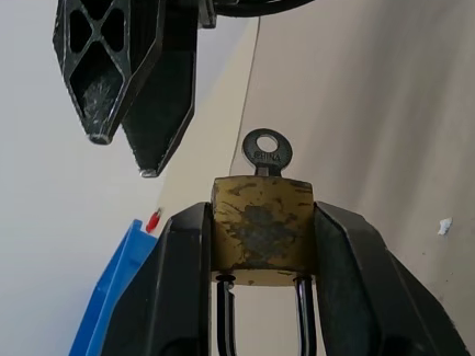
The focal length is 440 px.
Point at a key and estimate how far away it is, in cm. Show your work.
Pixel: (266, 153)
Edge pixels: (244, 152), (292, 152)
Span in the image = 292 - 244 = 48 px
Actual span ~ 1.2 cm
Distance from the camera = focal length * actual span / span in the image = 440 * 1.2 / 48 = 11.0 cm
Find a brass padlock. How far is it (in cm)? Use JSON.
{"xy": [260, 232], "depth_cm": 8.9}
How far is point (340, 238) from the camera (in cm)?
7.8
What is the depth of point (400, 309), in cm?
6.3
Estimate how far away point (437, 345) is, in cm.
6.0
